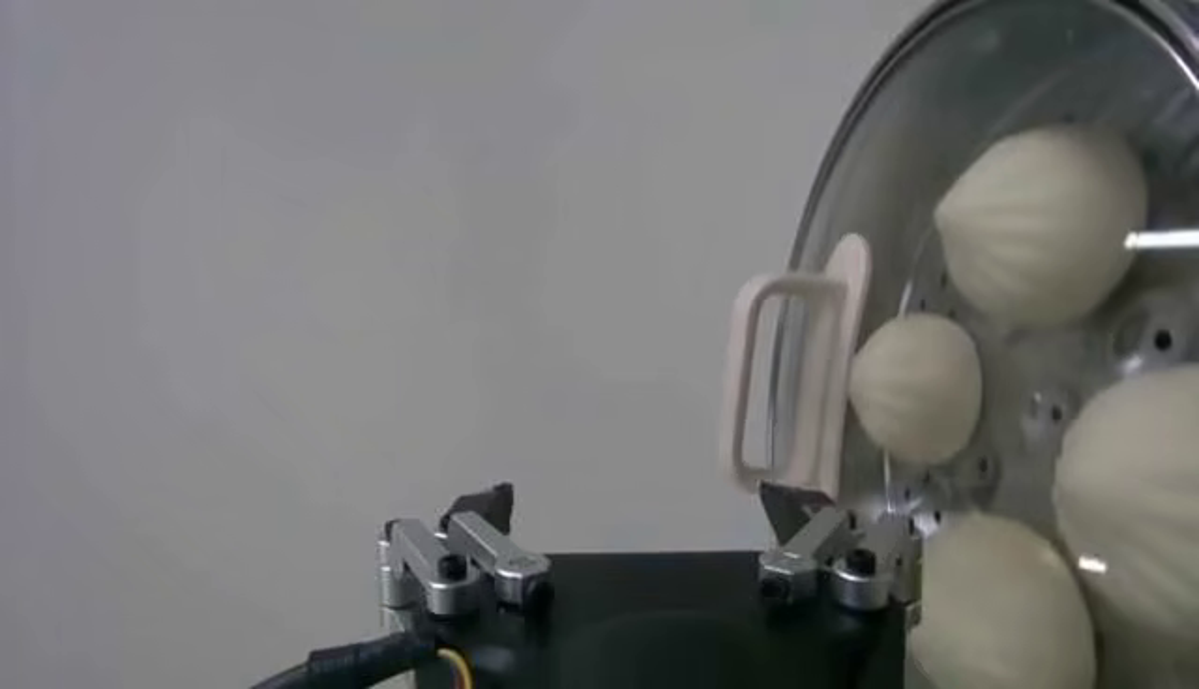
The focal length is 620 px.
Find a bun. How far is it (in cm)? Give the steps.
Pixel: (1044, 225)
Edges: (980, 156), (1112, 289)
Apparent size = sqrt((1112 - 980)^2 + (289 - 156)^2) = 187 px
Actual size: about 6.9 cm
Distance = focal length * actual size / apparent size = 620 * 6.9 / 187 = 22.9 cm
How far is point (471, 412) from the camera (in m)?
0.60
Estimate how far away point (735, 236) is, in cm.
58.8
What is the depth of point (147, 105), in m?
0.56
